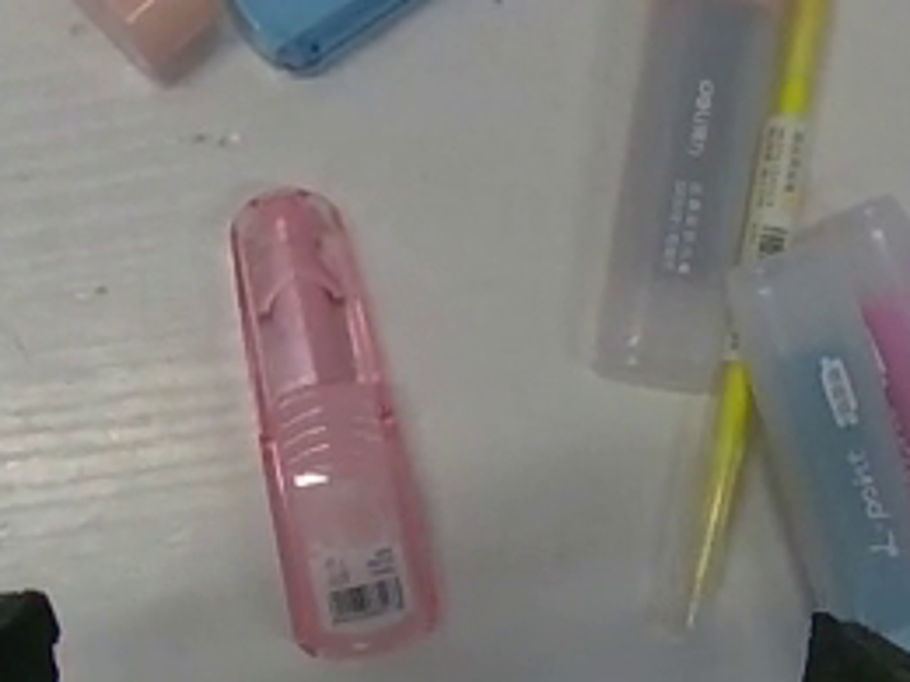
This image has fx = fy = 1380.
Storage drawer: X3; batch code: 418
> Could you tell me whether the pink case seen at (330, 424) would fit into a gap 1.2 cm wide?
Nope.
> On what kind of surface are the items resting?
The items are resting on a pale, off-white surface.
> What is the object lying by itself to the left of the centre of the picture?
A translucent pink plastic item with a barcode label
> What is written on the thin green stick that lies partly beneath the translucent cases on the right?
The stick is yellow, not green.
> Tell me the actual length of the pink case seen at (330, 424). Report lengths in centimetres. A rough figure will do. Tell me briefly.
It measures roughly 8 cm.
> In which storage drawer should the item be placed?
The item should be placed in storage drawer X3.
